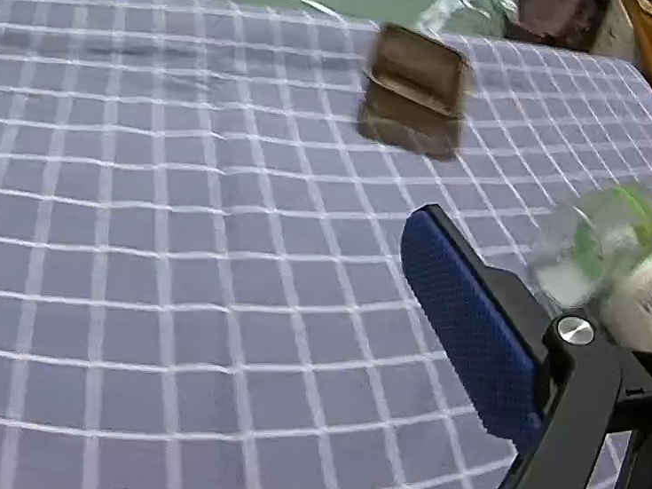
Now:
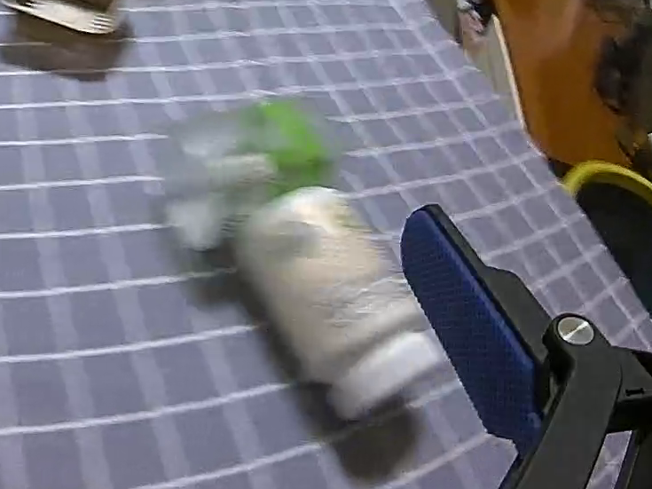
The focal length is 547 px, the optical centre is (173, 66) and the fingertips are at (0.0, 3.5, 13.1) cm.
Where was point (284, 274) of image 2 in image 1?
out of view
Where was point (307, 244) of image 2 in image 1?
out of view
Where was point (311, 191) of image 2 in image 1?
out of view
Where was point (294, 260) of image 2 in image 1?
out of view
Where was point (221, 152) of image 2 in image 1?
[609, 225]
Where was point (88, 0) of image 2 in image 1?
[420, 82]
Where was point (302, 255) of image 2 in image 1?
out of view
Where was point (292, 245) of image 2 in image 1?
out of view
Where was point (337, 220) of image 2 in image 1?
out of view
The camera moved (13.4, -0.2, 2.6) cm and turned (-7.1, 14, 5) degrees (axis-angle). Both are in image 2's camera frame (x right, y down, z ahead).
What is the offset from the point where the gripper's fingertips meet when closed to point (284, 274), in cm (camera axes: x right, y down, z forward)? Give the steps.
In image 1: out of view, so can't triangulate
Depth ≈ 17.8 cm
Right of the camera ≈ 3.9 cm
Down from the camera ≈ 7.2 cm
From the fingertips = (right, down, depth) - fingertips = (3.9, 7.2, 17.8) - (0.0, 3.5, 13.1) = (3.9, 3.7, 4.7) cm
Between the fingers? no
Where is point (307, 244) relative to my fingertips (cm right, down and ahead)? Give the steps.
In image 1: out of view, so can't triangulate
Depth ≈ 18.0 cm
Right of the camera ≈ 4.7 cm
Down from the camera ≈ 6.2 cm
From the fingertips = (right, down, depth) - fingertips = (4.7, 6.2, 18.0) - (0.0, 3.5, 13.1) = (4.7, 2.7, 4.9) cm
Between the fingers? no
